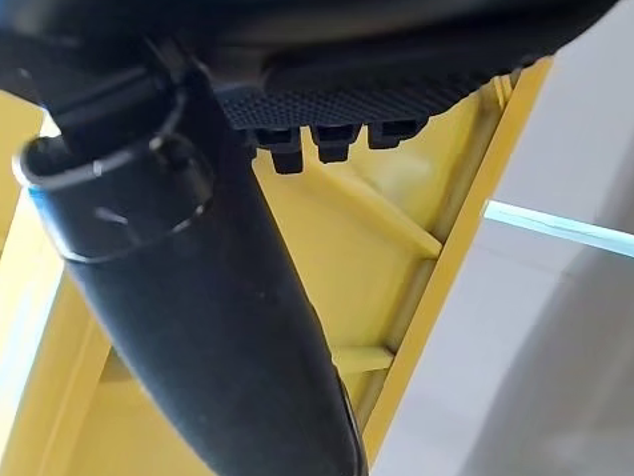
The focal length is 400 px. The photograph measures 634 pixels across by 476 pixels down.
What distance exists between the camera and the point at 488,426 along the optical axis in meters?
0.65

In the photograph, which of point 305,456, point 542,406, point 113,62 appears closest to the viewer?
point 113,62

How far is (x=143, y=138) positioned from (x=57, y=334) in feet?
0.34

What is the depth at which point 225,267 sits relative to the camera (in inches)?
2.34

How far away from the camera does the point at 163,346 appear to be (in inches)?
2.45

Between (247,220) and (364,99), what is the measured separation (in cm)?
2.9

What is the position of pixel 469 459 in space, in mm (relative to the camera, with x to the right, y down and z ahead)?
(251, 366, 651)

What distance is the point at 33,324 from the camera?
12.3cm

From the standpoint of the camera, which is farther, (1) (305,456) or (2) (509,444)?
(2) (509,444)

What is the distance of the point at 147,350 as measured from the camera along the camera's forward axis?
6.2 centimetres

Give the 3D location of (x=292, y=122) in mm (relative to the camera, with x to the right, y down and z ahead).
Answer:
(-5, -22, 78)

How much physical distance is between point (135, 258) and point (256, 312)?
0.065 ft

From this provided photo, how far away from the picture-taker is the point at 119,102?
0.05 m

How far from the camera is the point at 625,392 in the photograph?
58.2 cm

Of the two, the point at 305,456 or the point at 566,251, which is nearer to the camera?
the point at 305,456

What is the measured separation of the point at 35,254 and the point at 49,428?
0.06m

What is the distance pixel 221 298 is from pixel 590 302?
0.71 meters

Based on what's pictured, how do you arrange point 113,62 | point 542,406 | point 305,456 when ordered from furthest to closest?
point 542,406 > point 305,456 > point 113,62

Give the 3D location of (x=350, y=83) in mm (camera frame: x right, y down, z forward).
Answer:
(5, -24, 65)

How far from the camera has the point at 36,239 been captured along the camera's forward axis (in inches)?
5.09

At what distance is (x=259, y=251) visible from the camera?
0.06m

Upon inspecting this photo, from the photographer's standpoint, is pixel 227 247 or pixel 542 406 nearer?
pixel 227 247

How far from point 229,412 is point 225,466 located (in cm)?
1.4
